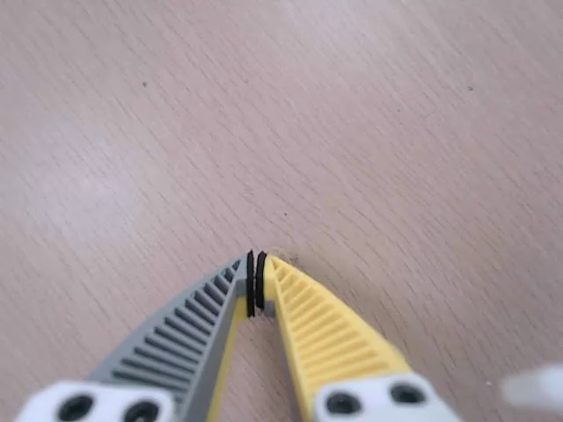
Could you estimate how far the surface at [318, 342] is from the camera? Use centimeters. 9.2 centimeters
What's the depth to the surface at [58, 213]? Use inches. 5.5 inches
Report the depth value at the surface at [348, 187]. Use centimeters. 13.9 centimeters
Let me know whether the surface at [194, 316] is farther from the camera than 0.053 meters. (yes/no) yes
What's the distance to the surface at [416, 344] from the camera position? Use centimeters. 13.6 centimeters
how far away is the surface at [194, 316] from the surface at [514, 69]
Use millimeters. 134 millimeters
